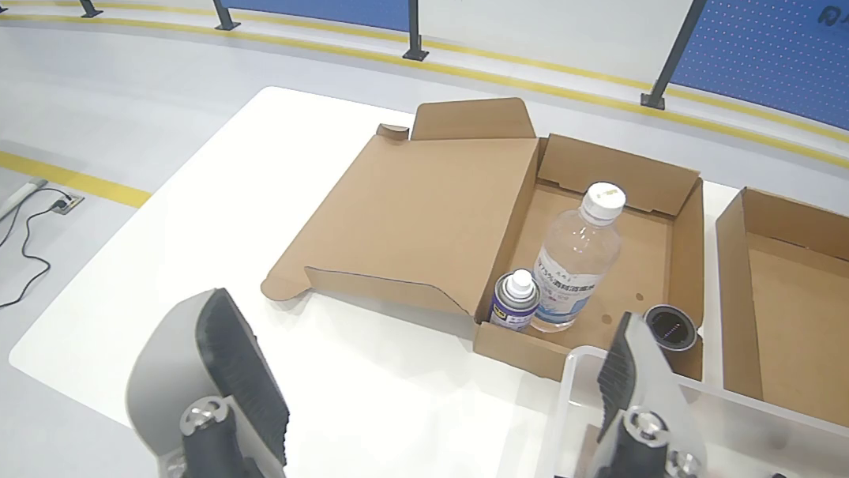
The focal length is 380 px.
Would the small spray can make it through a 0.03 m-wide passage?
No.
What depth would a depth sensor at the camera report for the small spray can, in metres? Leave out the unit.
0.339
